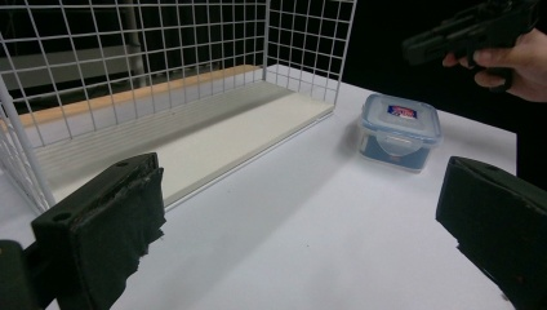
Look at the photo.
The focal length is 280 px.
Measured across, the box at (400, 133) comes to 9 cm.
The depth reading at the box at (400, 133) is 32 cm.
